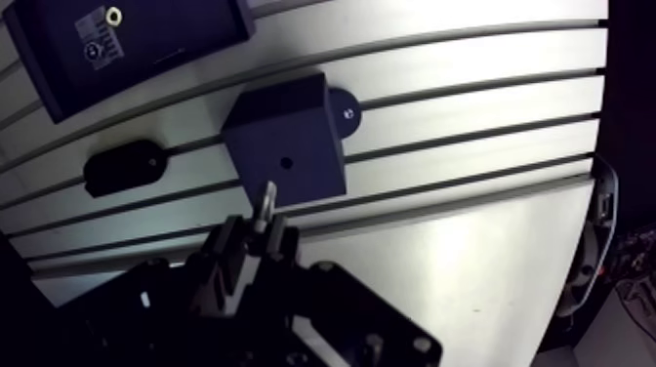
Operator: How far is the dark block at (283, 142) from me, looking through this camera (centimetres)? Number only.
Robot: 25.6
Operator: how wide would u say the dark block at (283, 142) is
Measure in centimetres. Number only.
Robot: 7.6
